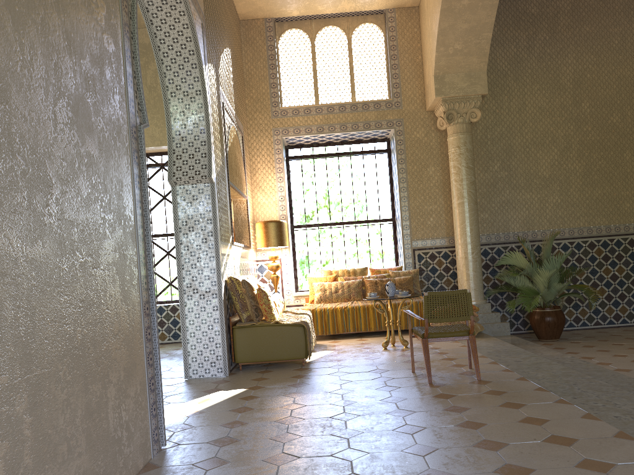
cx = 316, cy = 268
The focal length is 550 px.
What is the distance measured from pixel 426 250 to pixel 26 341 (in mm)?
11510

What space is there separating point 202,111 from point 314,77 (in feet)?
19.8

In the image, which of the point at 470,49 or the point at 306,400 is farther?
the point at 470,49

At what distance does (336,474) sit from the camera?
4.27 meters

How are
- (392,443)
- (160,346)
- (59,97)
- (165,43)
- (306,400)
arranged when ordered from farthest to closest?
(160,346) → (165,43) → (306,400) → (392,443) → (59,97)

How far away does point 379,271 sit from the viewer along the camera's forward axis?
13.5m

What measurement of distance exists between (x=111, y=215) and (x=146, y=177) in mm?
951

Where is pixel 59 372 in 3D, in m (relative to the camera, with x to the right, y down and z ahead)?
(-1.60, 0.65, 3.40)

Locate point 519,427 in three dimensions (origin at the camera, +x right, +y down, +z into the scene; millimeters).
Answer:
(1885, 1490, 5112)

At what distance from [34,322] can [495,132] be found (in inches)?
499

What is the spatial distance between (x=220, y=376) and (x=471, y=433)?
4.76 meters

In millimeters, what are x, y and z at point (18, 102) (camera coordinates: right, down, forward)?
(-1716, -949, 3148)

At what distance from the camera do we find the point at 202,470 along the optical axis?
15.0 feet

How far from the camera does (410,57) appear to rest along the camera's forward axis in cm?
1369

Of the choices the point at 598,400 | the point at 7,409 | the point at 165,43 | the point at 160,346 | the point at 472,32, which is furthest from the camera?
the point at 160,346

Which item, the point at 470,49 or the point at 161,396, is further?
the point at 470,49

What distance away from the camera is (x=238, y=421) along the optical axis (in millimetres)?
6028

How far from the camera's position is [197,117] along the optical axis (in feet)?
28.5

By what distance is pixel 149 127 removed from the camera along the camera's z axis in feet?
45.2

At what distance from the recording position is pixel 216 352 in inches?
344

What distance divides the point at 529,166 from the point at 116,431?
482 inches

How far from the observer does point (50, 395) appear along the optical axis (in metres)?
3.27

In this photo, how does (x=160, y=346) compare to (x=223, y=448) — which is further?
(x=160, y=346)
